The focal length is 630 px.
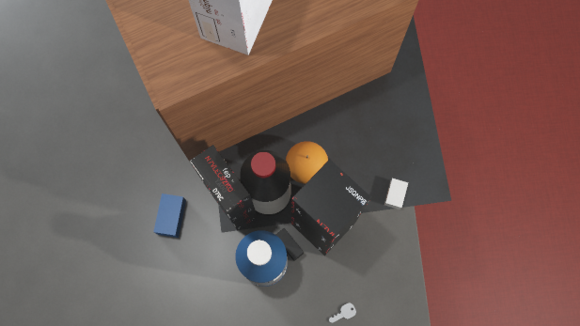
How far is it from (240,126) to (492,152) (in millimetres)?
1131

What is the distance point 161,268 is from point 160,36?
36.0 cm

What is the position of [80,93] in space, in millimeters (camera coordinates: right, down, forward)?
(-332, -110, 1002)

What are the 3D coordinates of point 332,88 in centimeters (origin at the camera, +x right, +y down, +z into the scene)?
(6.4, -11.2, 94.8)

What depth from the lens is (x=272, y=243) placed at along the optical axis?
815 millimetres

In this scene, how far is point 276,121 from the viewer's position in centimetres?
97.2

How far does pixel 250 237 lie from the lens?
0.83 metres

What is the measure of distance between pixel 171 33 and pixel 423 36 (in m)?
1.31

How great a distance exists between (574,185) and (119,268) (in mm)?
1383

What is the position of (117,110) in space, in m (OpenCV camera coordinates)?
(-0.272, -0.083, 0.995)

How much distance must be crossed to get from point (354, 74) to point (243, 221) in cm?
27.2

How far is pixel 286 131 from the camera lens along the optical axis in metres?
0.98

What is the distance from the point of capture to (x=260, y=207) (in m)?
0.88

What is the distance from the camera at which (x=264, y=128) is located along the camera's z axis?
38.35 inches

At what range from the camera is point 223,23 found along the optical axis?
684 millimetres

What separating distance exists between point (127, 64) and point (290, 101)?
28.9 cm

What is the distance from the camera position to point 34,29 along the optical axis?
1.03 meters

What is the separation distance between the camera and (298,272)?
93.2 cm
